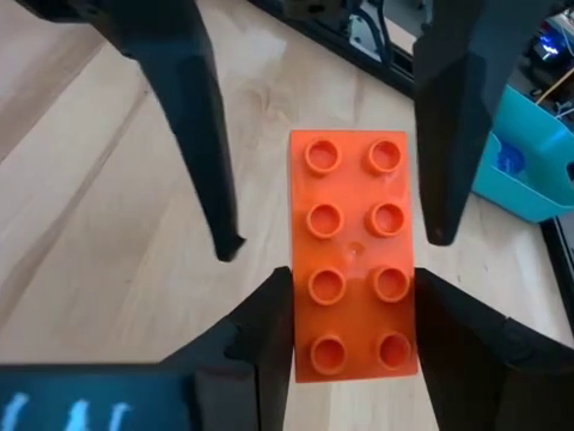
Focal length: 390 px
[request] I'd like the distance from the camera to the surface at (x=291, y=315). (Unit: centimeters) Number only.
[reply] 9.0
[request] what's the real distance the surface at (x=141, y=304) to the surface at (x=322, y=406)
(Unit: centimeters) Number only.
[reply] 12.4
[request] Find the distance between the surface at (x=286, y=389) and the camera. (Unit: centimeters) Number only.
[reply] 8.8
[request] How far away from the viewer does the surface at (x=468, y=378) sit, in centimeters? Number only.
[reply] 6.8
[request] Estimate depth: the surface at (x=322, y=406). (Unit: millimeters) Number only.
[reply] 236
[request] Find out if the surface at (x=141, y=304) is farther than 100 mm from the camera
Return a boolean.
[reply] True
